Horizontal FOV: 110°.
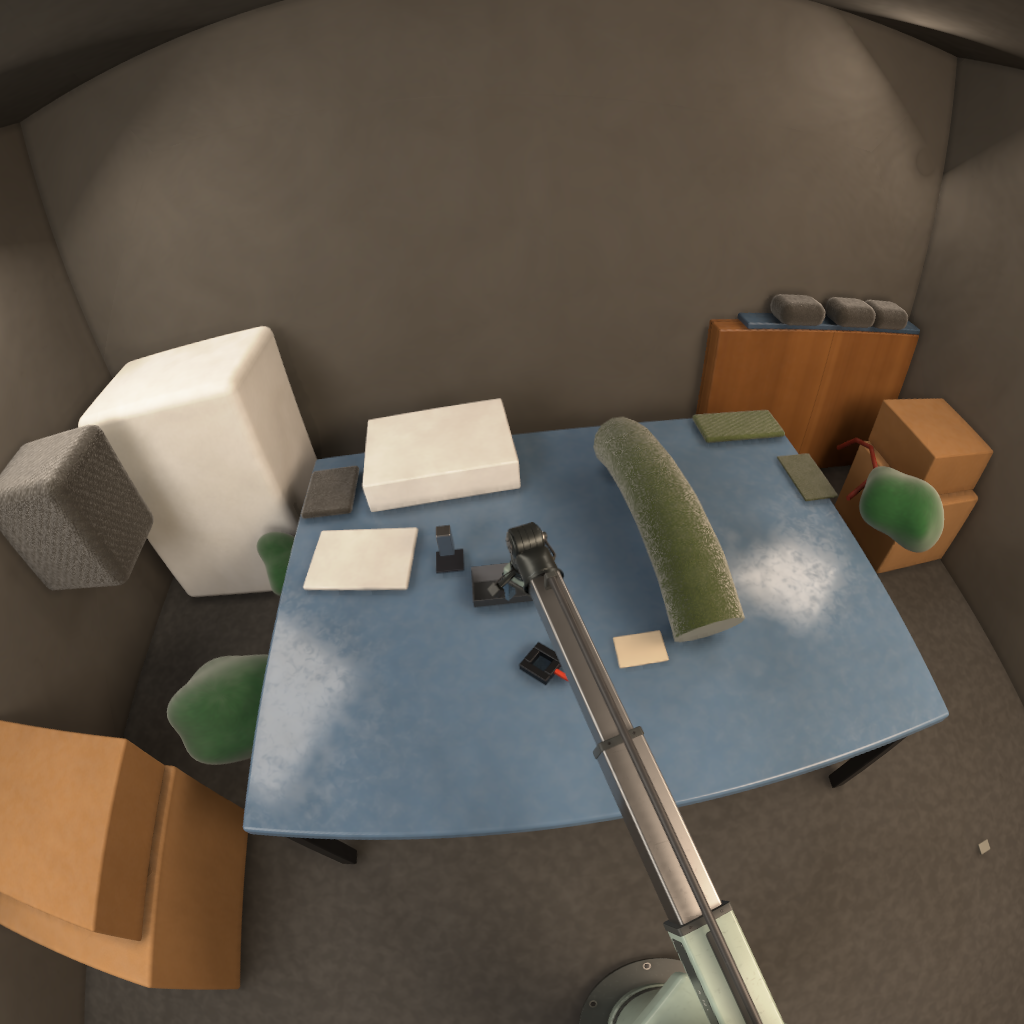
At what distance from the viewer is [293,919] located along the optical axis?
1.42 metres

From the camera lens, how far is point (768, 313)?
2.30 metres

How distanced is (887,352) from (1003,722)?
2.02 metres

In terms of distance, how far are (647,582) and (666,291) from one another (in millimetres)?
1403

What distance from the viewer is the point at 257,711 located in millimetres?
1435

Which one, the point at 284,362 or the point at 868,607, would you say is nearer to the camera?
the point at 868,607

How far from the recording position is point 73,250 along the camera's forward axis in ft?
5.45

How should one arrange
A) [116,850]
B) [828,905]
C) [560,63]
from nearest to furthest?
[116,850] → [828,905] → [560,63]

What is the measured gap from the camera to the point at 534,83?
1.54 metres

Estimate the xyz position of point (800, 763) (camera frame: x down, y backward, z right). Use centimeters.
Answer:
(64.1, -111.5, 73.5)

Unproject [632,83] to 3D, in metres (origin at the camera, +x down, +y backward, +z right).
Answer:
(-1.650, -1.549, 0.464)

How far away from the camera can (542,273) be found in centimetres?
212.2

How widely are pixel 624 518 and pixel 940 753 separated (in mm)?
1792

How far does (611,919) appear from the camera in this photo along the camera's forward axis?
140.9cm

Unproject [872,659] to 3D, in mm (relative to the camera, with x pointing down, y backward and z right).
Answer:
(438, -1288, 1069)

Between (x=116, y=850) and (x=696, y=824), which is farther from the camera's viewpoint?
(x=696, y=824)

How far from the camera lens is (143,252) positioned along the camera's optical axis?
1770mm

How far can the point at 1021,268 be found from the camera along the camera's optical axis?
1418mm

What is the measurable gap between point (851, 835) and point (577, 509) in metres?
1.67

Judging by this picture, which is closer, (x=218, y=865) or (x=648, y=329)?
(x=218, y=865)

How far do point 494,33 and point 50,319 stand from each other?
221.8cm

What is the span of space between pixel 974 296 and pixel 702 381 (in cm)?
157.3

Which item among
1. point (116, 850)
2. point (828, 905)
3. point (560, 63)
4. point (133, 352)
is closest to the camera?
point (116, 850)
